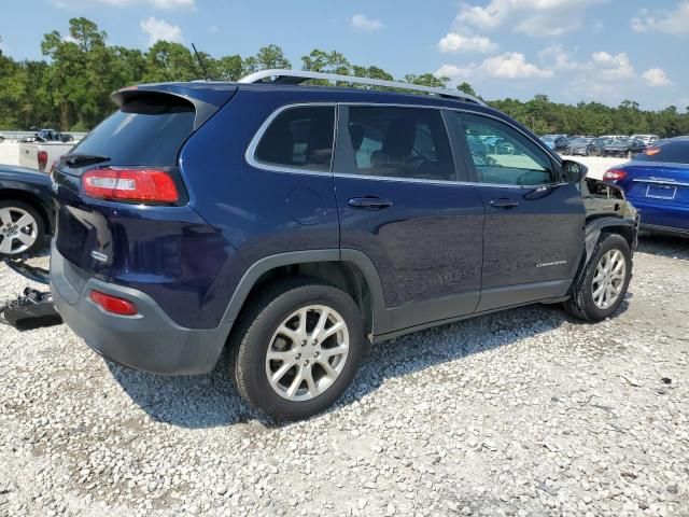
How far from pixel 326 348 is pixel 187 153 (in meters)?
1.33

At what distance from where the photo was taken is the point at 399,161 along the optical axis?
3.23 m

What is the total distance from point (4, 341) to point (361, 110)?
3.03 m

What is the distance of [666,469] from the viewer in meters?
2.72

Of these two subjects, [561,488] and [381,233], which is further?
[381,233]

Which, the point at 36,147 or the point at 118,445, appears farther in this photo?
the point at 36,147

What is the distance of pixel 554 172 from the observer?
412 centimetres

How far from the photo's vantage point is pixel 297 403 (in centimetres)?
295

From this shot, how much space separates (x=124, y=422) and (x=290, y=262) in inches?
52.6

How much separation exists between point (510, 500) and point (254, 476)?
1224 mm

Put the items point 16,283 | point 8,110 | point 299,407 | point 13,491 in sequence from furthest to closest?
1. point 8,110
2. point 16,283
3. point 299,407
4. point 13,491

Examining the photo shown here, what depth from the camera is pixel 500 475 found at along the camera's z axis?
2.64 m

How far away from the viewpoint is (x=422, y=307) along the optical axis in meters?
3.38

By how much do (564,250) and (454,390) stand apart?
1.56 m

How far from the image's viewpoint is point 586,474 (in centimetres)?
266

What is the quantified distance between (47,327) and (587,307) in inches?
170

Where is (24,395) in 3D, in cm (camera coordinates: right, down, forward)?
(-192, 82, 316)

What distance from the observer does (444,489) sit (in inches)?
99.7

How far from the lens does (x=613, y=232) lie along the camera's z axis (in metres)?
4.68

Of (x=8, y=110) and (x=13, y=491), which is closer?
(x=13, y=491)

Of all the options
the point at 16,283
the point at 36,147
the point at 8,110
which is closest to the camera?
the point at 16,283

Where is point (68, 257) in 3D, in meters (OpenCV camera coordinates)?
(-1.50, 0.00, 2.87)

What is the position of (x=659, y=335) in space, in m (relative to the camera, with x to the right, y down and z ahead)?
(2.66, 0.65, 4.46)
